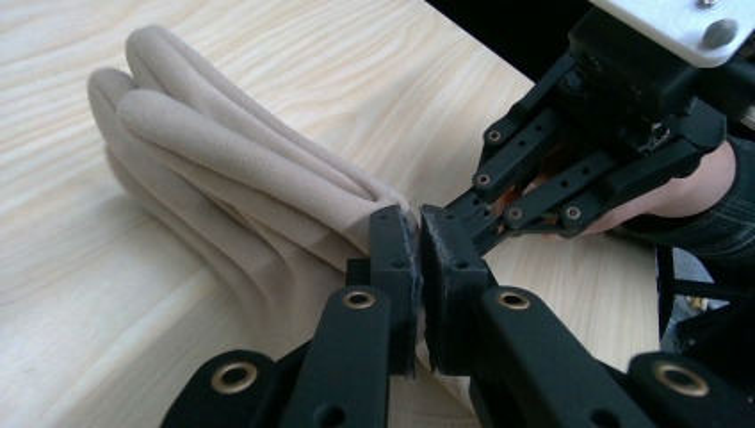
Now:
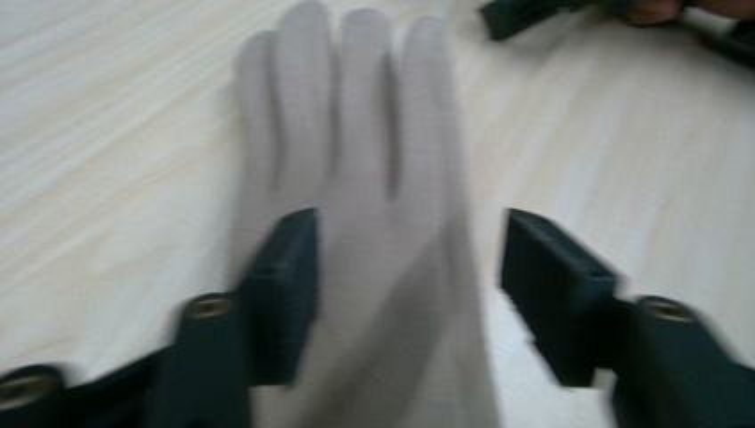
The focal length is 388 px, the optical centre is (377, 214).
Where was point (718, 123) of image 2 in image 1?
[594, 248]
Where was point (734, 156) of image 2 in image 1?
[607, 279]
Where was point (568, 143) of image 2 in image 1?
hidden
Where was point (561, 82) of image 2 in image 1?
hidden
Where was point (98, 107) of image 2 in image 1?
out of view
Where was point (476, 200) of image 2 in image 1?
hidden
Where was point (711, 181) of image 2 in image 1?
[593, 303]
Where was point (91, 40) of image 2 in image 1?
out of view
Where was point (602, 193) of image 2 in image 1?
hidden
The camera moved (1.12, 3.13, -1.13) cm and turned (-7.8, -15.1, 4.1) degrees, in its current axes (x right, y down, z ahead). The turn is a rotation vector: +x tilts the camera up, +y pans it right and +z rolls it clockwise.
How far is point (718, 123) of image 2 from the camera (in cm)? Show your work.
Same point in image 1: (594, 248)
Lens distortion: small
With the camera's turn undone = (594, 248) rotated by (7.8, 15.1, -4.1) degrees = (756, 173)
Disparity in y = 173 - 123 = 50 px
Pixels from centre = 173 - 214 = -41 px
Depth = (focal length * move down - pixels from centre * move ahead) / disparity = (388 * 3.13 - (-41) * (-1.13)) / 50 = (1214.44 - 46.33) / 50 = 1168.11 / 50 = 23.4 cm
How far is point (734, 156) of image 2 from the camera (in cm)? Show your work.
Same point in image 1: (607, 279)
Lens distortion: small
With the camera's turn undone = (607, 279) rotated by (7.8, 15.1, -4.1) degrees = (774, 210)
Disparity in y = 210 - 156 = 54 px
Pixels from centre = 210 - 214 = -4 px
Depth = (focal length * move down - pixels from centre * move ahead) / disparity = (388 * 3.13 - (-4) * (-1.13)) / 54 = (1214.44 - 4.52) / 54 = 1209.92 / 54 = 22.4 cm
